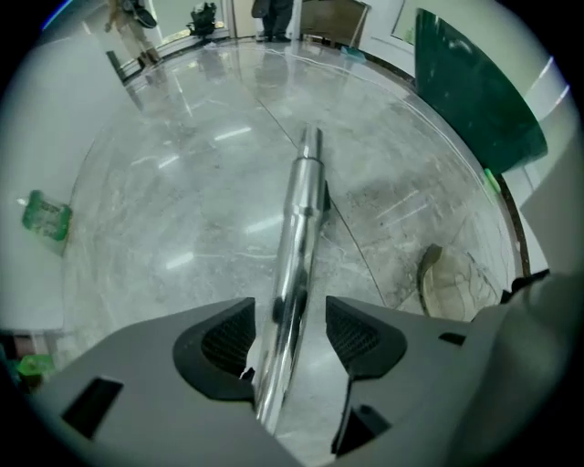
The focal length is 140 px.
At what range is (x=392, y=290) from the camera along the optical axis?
0.488 feet

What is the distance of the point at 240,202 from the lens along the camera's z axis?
0.161 metres

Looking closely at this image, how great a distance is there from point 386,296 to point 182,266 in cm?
25.2

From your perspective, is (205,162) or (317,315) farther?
(205,162)

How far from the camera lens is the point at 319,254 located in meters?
0.154

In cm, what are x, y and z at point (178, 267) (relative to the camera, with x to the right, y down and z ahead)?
(-13.2, 4.4, 13.3)

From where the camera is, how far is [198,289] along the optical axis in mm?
130

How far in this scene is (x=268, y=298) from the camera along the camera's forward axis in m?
0.136

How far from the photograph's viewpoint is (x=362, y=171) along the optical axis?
0.196 meters

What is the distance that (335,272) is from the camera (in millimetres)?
150

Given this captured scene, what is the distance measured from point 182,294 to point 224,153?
19.8 centimetres

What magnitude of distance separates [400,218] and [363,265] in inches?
4.05

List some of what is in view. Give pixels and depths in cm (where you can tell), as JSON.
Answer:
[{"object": "shiny metal wand", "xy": [304, 196], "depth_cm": 13.6}, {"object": "polished grey marble floor", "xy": [182, 210], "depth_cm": 15.1}, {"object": "dark green panel", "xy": [474, 91]}]

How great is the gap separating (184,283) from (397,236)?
0.282m

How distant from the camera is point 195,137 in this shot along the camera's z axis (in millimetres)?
187

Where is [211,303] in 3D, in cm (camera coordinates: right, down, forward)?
(-8.7, 7.9, 12.8)

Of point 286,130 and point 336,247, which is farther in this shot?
point 286,130

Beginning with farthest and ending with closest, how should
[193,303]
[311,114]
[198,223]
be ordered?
[311,114] > [198,223] > [193,303]
